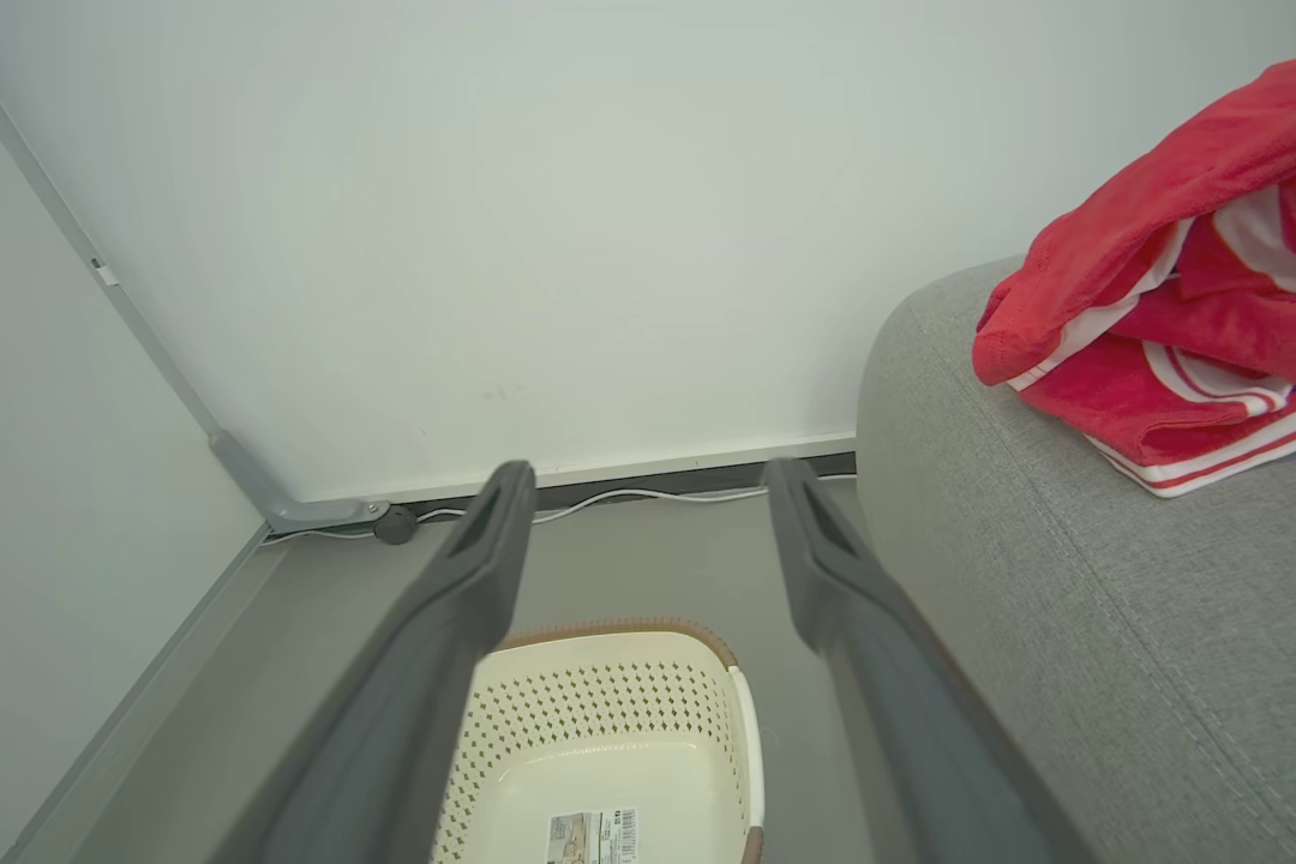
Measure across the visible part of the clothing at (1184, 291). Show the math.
True size: about 14.8 cm
Endpoints: (1184, 124), (1184, 491)
Size in the image = 491 - 124 = 367 px
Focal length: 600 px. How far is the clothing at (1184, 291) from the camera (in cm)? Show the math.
Distance from the camera = focal length * true size / size in the image = 600 * 14.8 / 367 = 24.2 cm
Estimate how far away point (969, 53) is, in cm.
48.2
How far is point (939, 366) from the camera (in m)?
0.39
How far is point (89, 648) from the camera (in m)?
0.58
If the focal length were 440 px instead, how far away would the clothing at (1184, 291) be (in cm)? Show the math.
Distance from the camera = focal length * true size / size in the image = 440 * 14.8 / 367 = 17.7 cm
